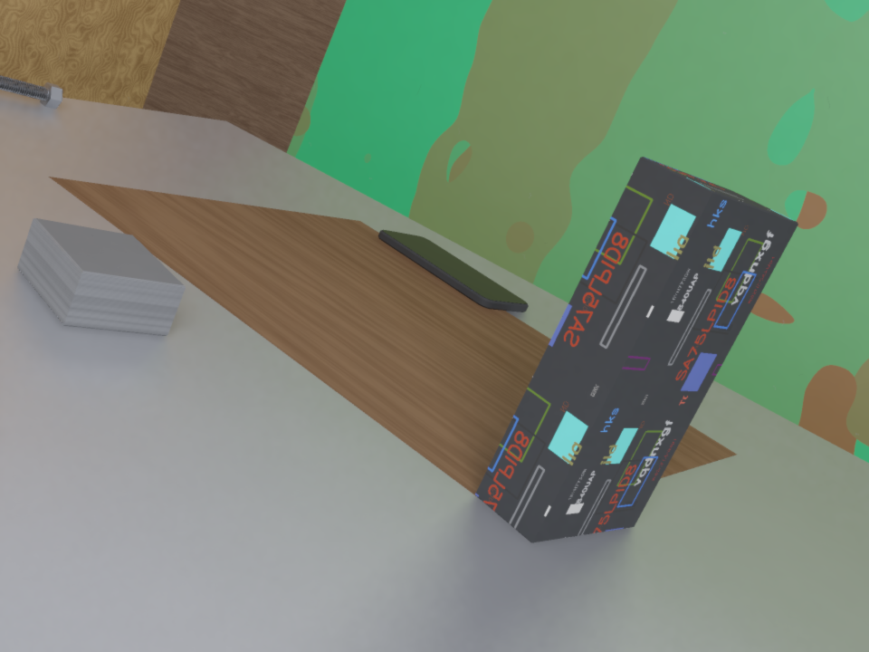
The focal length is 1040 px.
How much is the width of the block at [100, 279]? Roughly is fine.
3 inches
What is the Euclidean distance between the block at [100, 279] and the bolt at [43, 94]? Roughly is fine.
18 inches
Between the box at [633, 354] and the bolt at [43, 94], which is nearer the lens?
The box
